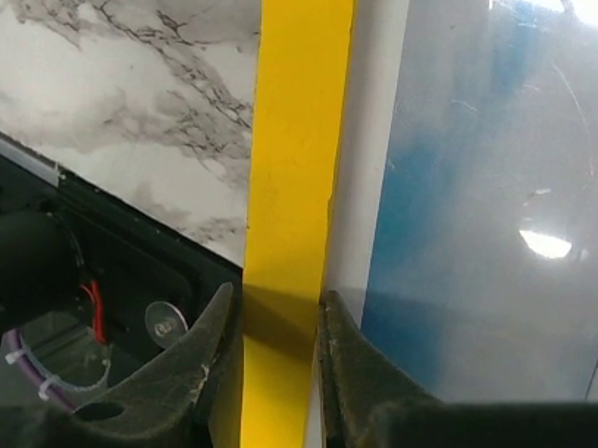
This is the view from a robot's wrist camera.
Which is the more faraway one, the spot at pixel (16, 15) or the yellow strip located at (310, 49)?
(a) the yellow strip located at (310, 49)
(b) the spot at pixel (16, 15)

b

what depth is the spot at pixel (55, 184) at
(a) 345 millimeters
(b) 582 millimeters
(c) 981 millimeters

a

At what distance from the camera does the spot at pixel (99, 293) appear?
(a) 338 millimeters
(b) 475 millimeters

a

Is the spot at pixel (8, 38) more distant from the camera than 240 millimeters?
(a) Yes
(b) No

a

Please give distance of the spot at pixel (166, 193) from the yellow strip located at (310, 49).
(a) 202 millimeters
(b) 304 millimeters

a

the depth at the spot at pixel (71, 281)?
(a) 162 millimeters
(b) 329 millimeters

b

